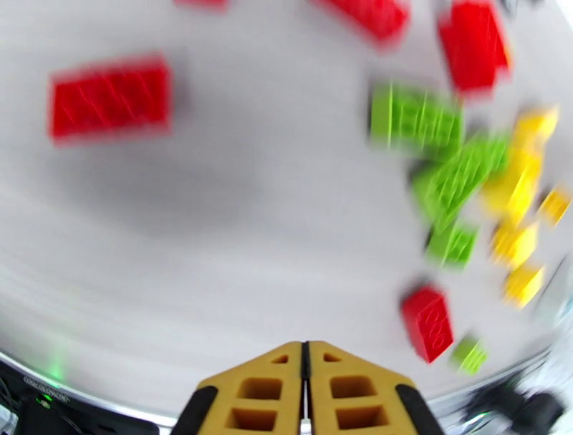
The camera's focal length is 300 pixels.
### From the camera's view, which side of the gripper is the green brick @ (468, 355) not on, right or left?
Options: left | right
left

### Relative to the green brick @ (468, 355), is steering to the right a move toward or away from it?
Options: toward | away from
toward

